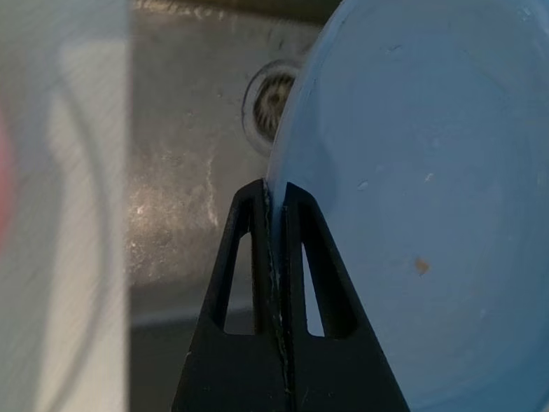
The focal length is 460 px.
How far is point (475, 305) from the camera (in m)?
0.195
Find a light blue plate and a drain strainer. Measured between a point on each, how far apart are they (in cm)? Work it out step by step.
Light blue plate: at (451, 143), depth ≈ 17.5 cm
Drain strainer: at (270, 85), depth ≈ 57.7 cm
Difference across the image ≈ 14.0 cm
Depth difference = 57.7 - 17.5 = 40.2 cm
Total distance = √(difference across the image² + depth difference²) = √(14.0² + 40.2²) = 42.6 cm
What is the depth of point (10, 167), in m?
0.263
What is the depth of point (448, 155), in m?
0.176
